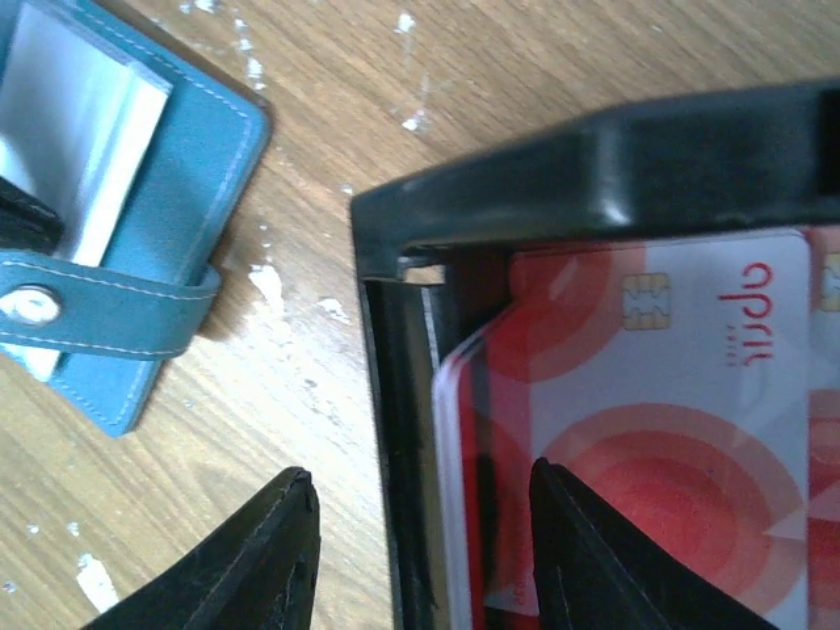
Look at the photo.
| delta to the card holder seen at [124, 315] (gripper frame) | Left: 7 cm, up: 2 cm, forward: 3 cm |
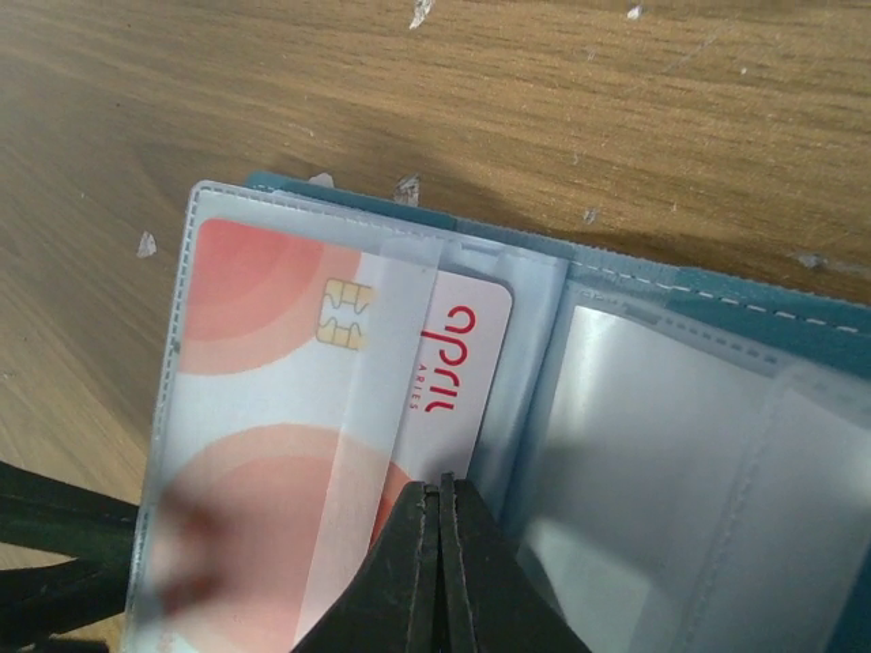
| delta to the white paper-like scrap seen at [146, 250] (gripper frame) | Left: 9 cm, up: 2 cm, forward: 9 cm |
